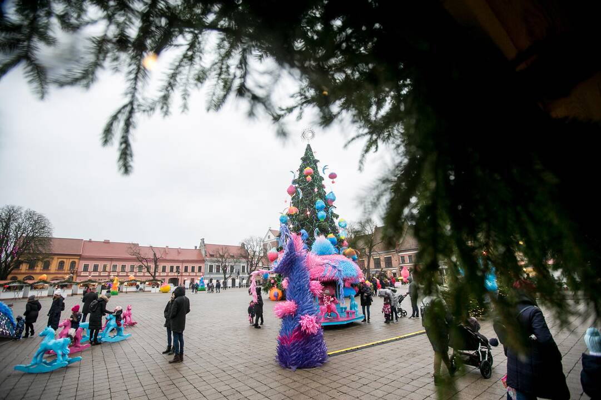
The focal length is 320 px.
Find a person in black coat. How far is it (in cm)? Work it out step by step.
Pixel: (535, 356)
Opposite edges: (523, 291), (542, 397)
Span in the image = sqrt((542 - 523)**2 + (397 - 291)**2) = 108 px
Actual span ~ 141.9 cm
Distance = focal length * actual span / span in the image = 320 * 141.9 / 108 = 420.4 cm
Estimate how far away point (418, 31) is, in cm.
232.3
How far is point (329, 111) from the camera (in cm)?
302.2
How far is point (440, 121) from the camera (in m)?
2.217
